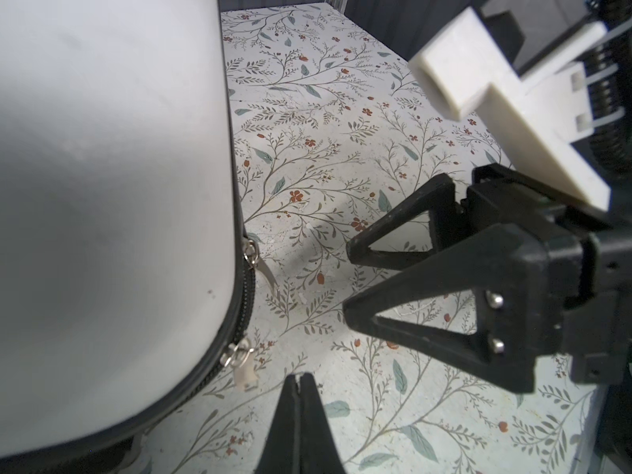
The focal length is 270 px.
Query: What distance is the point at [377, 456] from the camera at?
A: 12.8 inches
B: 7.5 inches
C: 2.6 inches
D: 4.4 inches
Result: B
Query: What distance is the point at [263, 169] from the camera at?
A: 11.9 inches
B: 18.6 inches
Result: A
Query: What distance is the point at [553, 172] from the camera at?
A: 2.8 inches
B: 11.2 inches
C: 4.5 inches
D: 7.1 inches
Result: C
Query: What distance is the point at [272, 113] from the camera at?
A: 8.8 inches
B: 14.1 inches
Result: B
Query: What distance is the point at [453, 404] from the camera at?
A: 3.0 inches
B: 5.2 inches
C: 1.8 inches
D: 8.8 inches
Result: D
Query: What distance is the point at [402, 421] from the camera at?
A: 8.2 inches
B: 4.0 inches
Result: A
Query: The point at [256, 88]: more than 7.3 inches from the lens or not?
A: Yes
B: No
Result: A
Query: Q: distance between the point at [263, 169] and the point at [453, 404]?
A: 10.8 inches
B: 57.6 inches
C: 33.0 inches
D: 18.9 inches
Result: A
